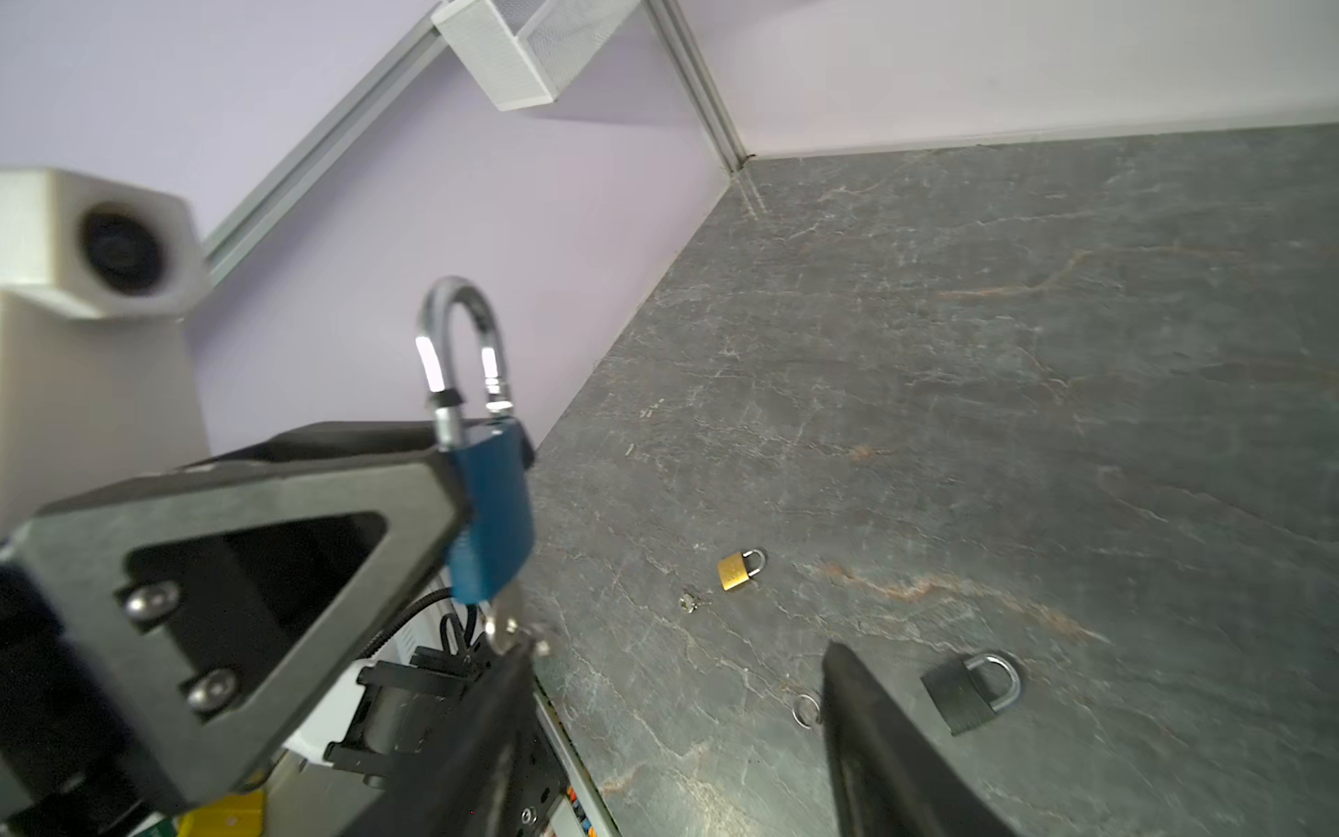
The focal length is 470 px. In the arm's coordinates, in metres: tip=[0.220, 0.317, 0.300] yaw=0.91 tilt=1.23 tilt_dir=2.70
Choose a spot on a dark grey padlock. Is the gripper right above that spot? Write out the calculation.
Dark grey padlock: at (964, 704)
Spot straight below the gripper: (923, 769)
Error right in the image ≈ 0.036 m
Error up in the image ≈ 0.028 m
Image right, in the arm's axes = (cos(yaw), sin(yaw)) = (cos(0.91), sin(0.91)) = (0.614, 0.790)
Image up, in the arm's axes = (-sin(yaw), cos(yaw)) = (-0.790, 0.614)
Move = error right × image right + error up × image up = 0.036 × (0.614, 0.790) + 0.028 × (-0.790, 0.614) = (0.000, 0.046) m
Goal = tip + move = (0.220, 0.317) + (0.000, 0.046) = (0.220, 0.363) m
Distance to move = √(0.000² + 0.046²) = 0.046 m
Lined up (within 0.02 m)? 0.046 ≥ 0.02, so no
